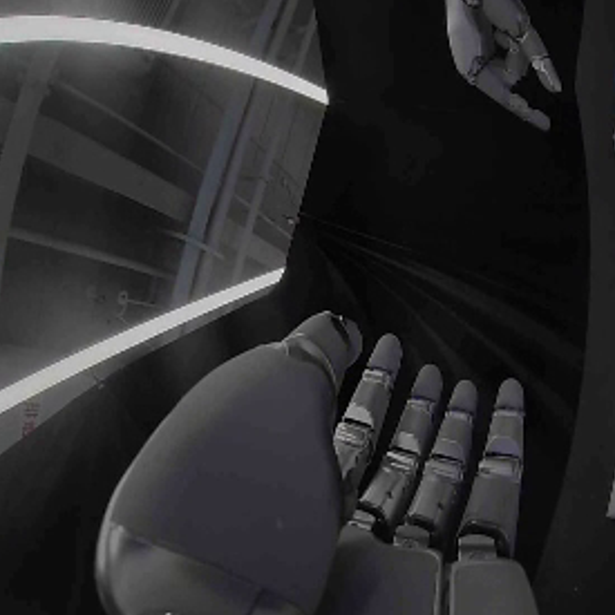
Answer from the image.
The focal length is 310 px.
the surface at 224,222 minus the surface at 410,65 depth (meters):
1.7
lens-to-surface at 349,200 distance (meters):
1.4
distance camera to the surface at 215,341 (meters):
1.0
the surface at 551,294 range from camera (meters):
0.9
spatial distance the surface at 410,65 to the surface at 551,294 (meters):
0.8
distance camera to the surface at 45,153 (meters):
1.3
Euclidean distance the surface at 349,200 to the surface at 215,341 (meters):
0.8
distance from the surface at 269,30 to the surface at 45,153 (meters):
2.1
